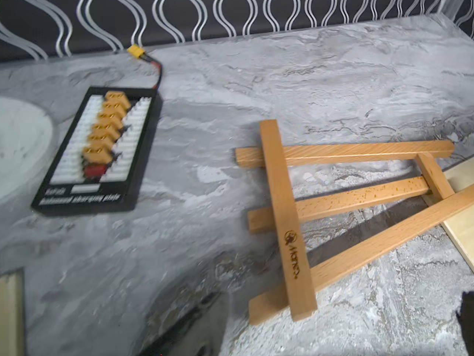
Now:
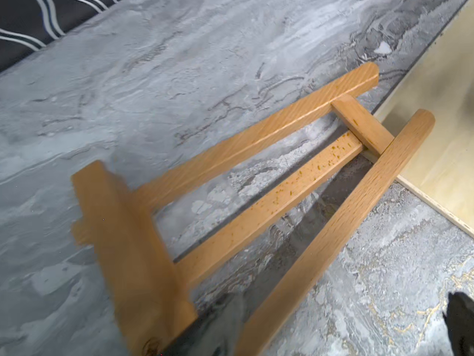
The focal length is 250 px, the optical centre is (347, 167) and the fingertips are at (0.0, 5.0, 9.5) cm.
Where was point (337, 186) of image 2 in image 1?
[400, 209]
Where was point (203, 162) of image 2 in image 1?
[327, 150]
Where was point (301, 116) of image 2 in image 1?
[396, 152]
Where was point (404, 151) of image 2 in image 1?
[455, 206]
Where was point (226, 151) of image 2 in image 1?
[343, 151]
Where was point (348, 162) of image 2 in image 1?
[413, 196]
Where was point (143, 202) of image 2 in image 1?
[285, 156]
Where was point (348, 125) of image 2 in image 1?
[424, 172]
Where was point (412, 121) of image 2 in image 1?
[468, 189]
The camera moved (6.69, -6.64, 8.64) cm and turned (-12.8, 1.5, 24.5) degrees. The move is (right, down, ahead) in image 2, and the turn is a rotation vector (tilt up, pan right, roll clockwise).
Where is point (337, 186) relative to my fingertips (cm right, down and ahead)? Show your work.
Same point in image 1: (400, 209)
Lens distortion: small
With the camera's turn undone = (400, 209) rotated by (12.8, -1.5, -24.5) degrees = (394, 130)
Shift in x = 394 - 337 = 57 px
Pixels from centre = 394 - 347 = 47 px
Depth = (focal length · move right - pixels from centre · move ahead) / shift = (250 · 6.69 - 47 · 8.64) / 57 = (1672.5 - 406.08) / 57 = 1266.42 / 57 = 22.2 cm
Right of the camera = (x - centre x) · depth / focal length = (337 - 347) · 22.2 / 250 = -0.9 cm
Down from the camera = (y - centre y) · depth / focal length = (186 - 167) · 22.2 / 250 = 1.7 cm
From the fingertips = (right, down, depth) - fingertips = (-0.9, 1.7, 22.2) - (0.0, 5.0, 9.5) = (-0.9, -3.3, 12.7) cm
Would closing now pinch that exact spot? no
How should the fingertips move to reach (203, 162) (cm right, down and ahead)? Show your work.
Same point in image 1: (327, 150)
Lens distortion: small
With the camera's turn undone = (327, 150) rotated by (12.8, -1.5, -24.5) degrees = (302, 106)
Shift in x = 302 - 203 = 99 px
Pixels from centre = 302 - 347 = -45 px
Depth = (focal length · move right - pixels from centre · move ahead) / shift = (250 · 6.69 - (-45) · 8.64) / 99 = (1672.5 - (-388.8)) / 99 = 2061.3 / 99 = 20.8 cm
Right of the camera = (x - centre x) · depth / focal length = (203 - 347) · 20.8 / 250 = -12.0 cm
Down from the camera = (y - centre y) · depth / focal length = (162 - 167) · 20.8 / 250 = -0.4 cm
From the fingertips = (right, down, depth) - fingertips = (-12.0, -0.4, 20.8) - (0.0, 5.0, 9.5) = (-12.0, -5.4, 11.3) cm
Would closing now pinch that exact spot? no
